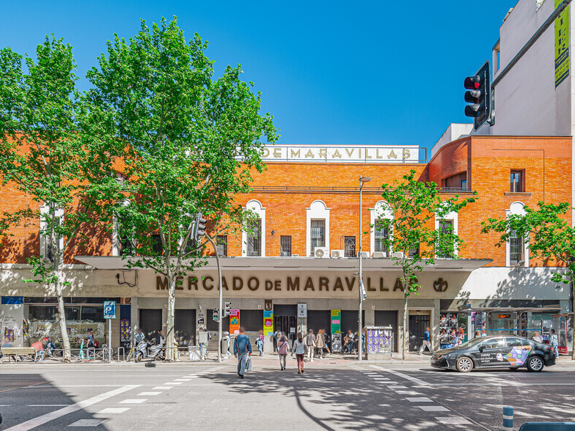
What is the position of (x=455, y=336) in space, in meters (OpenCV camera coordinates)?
(9.71, 6.96, 31.93)

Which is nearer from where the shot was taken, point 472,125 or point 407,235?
point 407,235

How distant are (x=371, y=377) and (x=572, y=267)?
16.5m

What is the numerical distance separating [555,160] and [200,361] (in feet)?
80.4

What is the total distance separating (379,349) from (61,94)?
20.8 metres

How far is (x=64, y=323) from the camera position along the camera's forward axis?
28.2 meters

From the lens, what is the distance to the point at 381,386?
1632cm

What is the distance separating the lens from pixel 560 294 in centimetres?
3315

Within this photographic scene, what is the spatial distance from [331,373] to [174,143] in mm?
13729

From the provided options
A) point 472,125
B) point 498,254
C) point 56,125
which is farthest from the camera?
point 472,125

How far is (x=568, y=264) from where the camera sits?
31.1 metres

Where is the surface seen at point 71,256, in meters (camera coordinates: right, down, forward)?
(-13.05, 2.50, 33.42)

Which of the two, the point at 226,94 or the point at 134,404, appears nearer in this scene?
the point at 134,404

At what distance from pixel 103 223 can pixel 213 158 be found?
32.9 ft

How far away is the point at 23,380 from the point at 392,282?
2147 centimetres

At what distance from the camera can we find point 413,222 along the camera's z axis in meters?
29.5

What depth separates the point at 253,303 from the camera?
33.8 meters

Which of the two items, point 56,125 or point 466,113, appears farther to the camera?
point 56,125

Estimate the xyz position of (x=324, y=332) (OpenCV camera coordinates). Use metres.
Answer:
(2.26, 7.15, 33.82)

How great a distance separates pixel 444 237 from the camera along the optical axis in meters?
29.3

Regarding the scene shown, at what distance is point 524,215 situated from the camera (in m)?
31.1

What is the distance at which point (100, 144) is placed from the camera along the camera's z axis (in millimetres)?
26613

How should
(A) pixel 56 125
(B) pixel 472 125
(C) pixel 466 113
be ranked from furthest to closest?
1. (B) pixel 472 125
2. (A) pixel 56 125
3. (C) pixel 466 113
